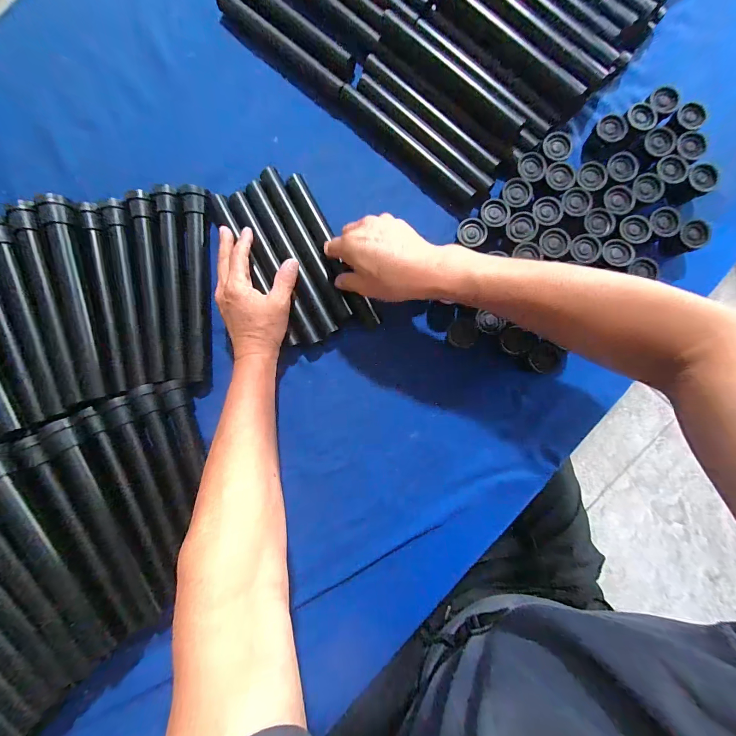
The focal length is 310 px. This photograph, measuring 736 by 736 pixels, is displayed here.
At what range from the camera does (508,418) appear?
377mm

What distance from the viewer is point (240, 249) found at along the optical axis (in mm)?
353

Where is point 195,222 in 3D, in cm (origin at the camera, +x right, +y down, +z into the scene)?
(-22.2, -18.8, 40.1)

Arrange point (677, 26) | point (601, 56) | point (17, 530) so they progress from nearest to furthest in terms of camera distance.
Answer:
point (17, 530), point (601, 56), point (677, 26)

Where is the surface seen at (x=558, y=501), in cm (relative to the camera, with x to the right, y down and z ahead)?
(28.7, 20.1, 46.9)

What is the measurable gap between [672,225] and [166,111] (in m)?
0.674

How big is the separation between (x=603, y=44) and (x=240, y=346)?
1.798ft

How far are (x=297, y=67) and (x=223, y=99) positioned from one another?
0.119 m

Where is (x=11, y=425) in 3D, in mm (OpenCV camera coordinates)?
(-405, 65, 353)

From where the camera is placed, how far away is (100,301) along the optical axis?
1.283ft

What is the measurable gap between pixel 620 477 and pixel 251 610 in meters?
1.235

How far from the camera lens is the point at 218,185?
0.499 metres

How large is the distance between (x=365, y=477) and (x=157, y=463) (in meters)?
0.258

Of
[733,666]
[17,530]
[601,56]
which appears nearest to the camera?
[733,666]

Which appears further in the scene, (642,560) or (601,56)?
(642,560)

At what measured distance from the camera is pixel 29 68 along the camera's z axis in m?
0.411

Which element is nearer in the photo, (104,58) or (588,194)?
(588,194)

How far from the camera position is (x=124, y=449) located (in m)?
0.384

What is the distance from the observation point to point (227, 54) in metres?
0.428

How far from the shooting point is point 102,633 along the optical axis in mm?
339

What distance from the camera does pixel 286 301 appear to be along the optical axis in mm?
356

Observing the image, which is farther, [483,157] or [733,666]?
[483,157]

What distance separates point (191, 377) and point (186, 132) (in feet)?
1.206
